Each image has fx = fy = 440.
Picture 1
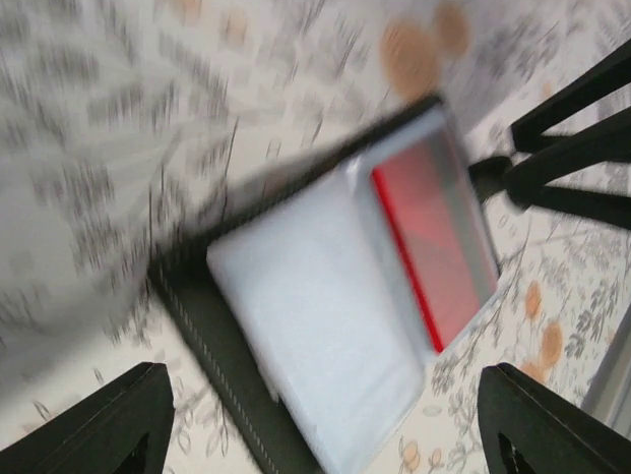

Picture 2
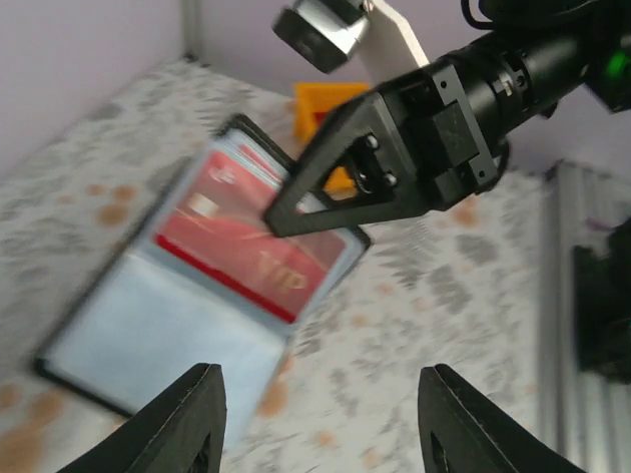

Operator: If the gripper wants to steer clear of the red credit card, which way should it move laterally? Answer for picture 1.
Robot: left
